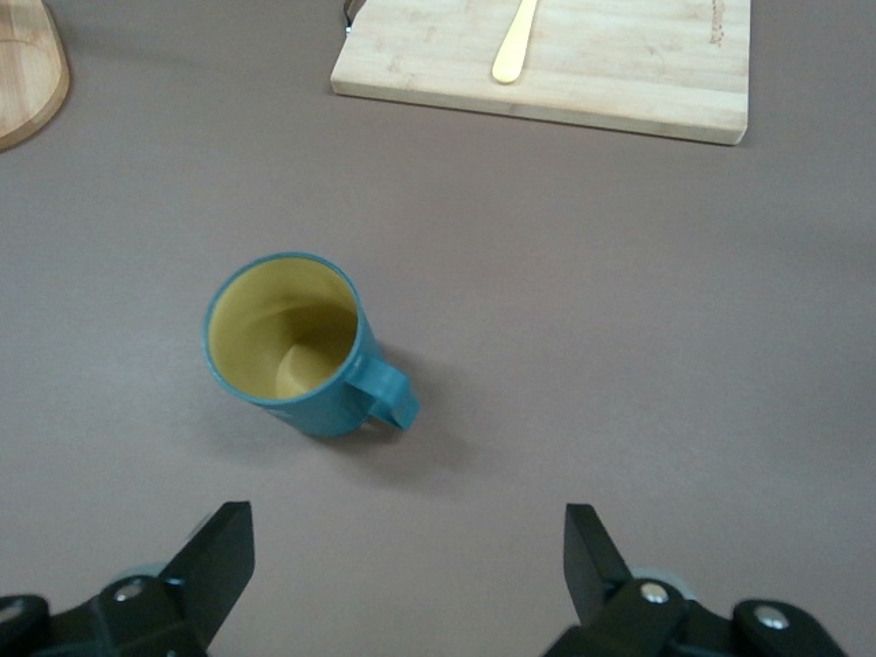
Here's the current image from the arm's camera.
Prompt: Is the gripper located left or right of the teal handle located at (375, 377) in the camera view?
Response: right

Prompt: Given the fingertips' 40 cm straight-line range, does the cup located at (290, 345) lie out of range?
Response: no

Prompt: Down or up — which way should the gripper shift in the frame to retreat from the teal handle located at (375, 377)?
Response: down

